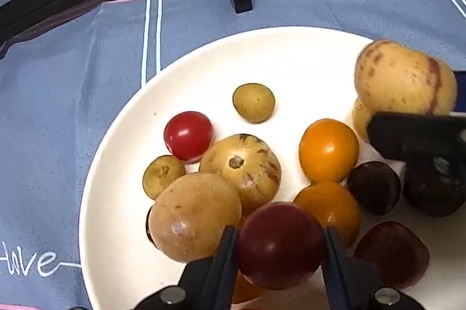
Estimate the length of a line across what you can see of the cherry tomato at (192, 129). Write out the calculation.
True size: about 3.1 cm
Edge pixels: (172, 154), (204, 115)
Size in pixels = sqrt((204 - 172)^2 + (154 - 115)^2) = 50 px
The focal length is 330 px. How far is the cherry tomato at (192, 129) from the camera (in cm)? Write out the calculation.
Distance from the camera = focal length * true size / size in pixels = 330 * 3.1 / 50 = 20.5 cm
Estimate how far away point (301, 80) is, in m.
0.225
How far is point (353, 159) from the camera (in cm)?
18.1
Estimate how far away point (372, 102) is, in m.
0.114
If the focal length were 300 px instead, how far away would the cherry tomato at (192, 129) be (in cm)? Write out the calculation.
Distance from the camera = focal length * true size / size in pixels = 300 * 3.1 / 50 = 18.6 cm
